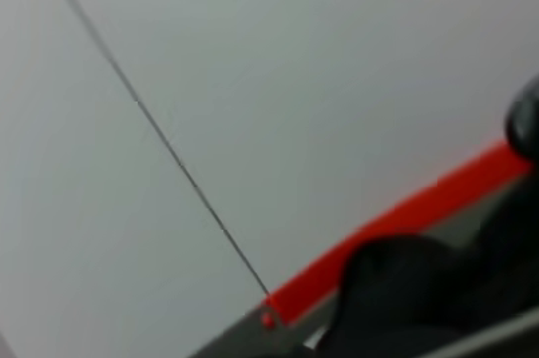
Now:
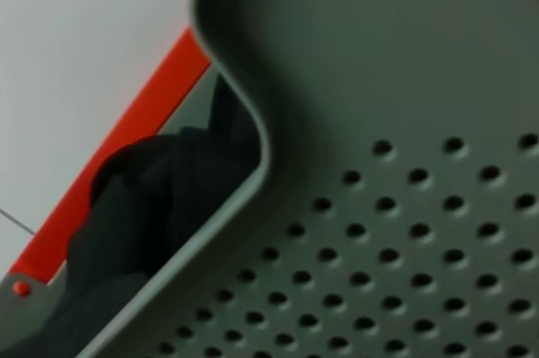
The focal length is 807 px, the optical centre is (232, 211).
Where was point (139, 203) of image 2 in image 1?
[432, 277]
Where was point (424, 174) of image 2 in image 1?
out of view
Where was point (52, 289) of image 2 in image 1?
[294, 331]
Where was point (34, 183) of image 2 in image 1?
[279, 241]
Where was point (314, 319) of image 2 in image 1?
out of view
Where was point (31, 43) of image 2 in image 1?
[330, 124]
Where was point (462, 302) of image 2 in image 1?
out of view
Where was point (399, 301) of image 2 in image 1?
out of view
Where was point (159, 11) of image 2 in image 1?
[457, 130]
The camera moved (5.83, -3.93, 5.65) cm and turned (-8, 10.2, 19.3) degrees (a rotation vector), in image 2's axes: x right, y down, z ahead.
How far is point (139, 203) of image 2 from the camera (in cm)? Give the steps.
In image 1: (432, 277)
Lens distortion: small
With the camera's turn undone = (432, 277) rotated by (8, -10.2, -19.3) degrees = (279, 121)
Shift in x = 279 − 139 = 140 px
Pixels from centre = 279 − 232 = 47 px
Depth = (focal length × move right − pixels from centre × move ahead) / shift = (807 × 5.83 − 47 × 5.65) / 140 = (4704.81 − 265.55) / 140 = 4439.26 / 140 = 31.7 cm
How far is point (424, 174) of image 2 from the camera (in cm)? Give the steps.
In image 1: out of view, so can't triangulate
Estimated depth ≈ 17.9 cm
